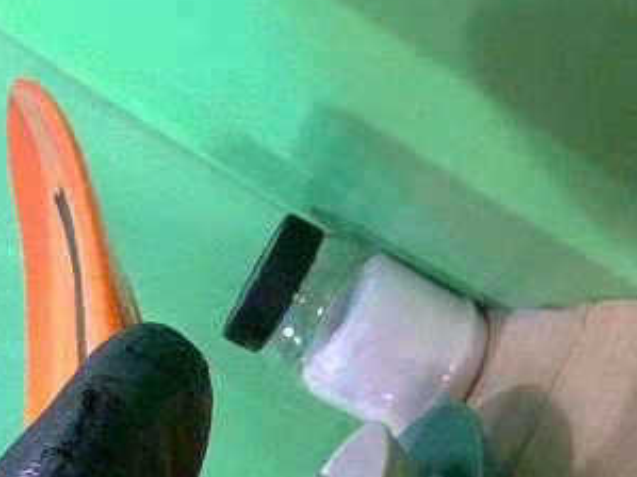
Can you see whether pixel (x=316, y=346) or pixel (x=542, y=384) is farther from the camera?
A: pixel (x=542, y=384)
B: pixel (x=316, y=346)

B

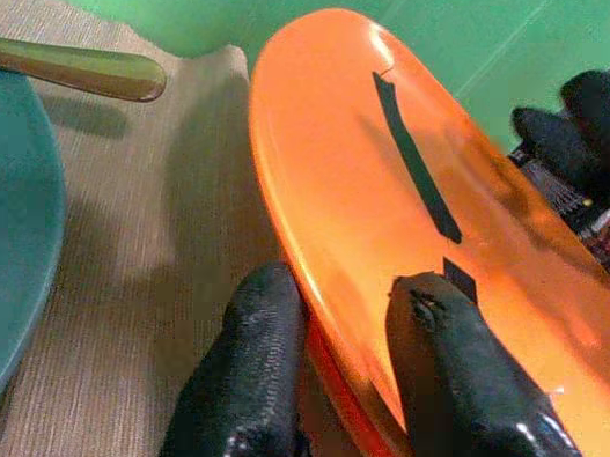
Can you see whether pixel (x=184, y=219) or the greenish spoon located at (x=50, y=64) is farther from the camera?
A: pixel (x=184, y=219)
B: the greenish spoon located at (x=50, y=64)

A

